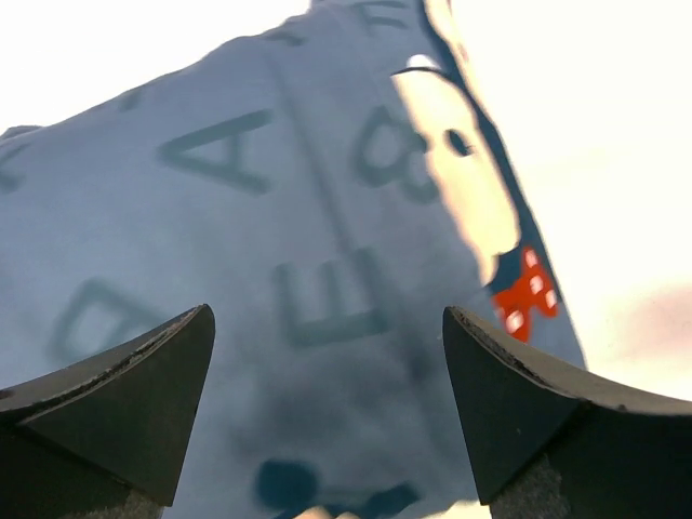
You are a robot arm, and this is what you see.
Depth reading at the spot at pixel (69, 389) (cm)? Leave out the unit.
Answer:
7.8
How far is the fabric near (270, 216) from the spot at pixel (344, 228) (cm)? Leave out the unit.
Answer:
3.9
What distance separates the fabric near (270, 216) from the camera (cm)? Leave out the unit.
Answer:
22.2
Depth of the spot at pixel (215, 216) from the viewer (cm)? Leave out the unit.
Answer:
22.7
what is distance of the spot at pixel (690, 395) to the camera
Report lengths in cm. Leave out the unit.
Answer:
42.1
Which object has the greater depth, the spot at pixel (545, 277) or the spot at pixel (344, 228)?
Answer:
spot at pixel (545, 277)
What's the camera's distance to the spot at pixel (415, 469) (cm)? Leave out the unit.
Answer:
23.0
